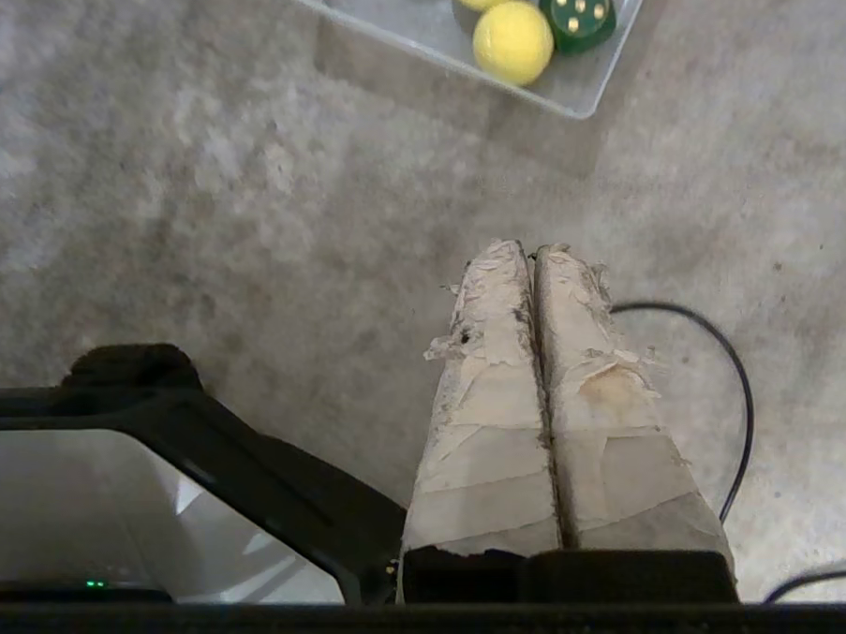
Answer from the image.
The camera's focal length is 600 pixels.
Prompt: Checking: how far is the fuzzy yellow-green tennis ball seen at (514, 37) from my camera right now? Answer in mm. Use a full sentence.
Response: The camera is separated from the fuzzy yellow-green tennis ball seen at (514, 37) by 461mm.

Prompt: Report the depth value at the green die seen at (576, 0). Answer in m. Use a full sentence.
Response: Relative to the camera, the green die seen at (576, 0) sits at a depth of 0.460m.

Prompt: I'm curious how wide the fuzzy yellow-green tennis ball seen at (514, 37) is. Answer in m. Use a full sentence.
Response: The real width of the fuzzy yellow-green tennis ball seen at (514, 37) is roughly 0.062m.

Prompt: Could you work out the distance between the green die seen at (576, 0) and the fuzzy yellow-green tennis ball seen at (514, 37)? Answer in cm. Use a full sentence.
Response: The green die seen at (576, 0) and the fuzzy yellow-green tennis ball seen at (514, 37) sit about 5.6cm from each other.

